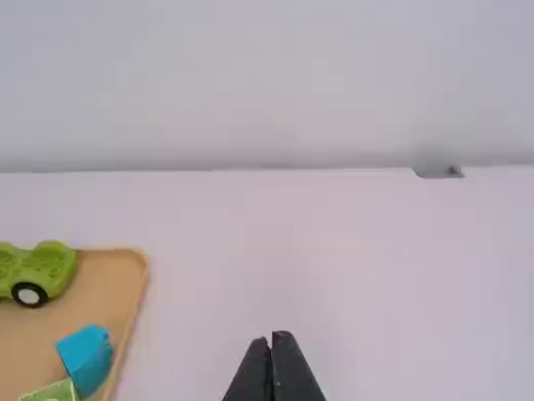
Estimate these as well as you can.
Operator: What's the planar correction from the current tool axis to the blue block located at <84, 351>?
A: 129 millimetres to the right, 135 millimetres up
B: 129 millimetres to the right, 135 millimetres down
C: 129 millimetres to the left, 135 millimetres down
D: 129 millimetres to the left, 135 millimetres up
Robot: C
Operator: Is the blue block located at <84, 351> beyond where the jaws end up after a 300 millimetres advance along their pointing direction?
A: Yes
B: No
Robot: B
